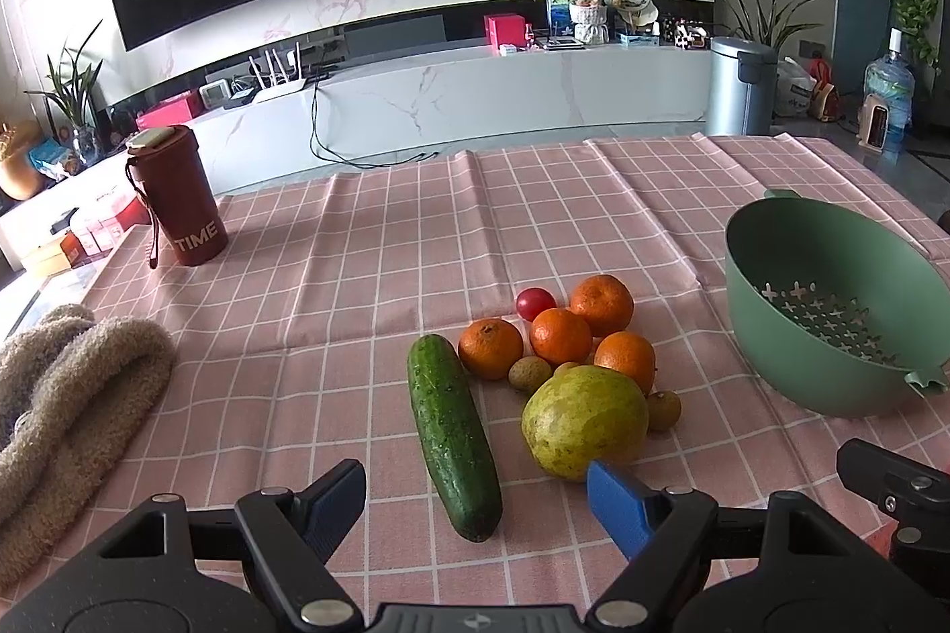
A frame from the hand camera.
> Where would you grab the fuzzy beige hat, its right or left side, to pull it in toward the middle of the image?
Right.
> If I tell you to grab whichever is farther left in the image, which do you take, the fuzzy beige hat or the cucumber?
The fuzzy beige hat.
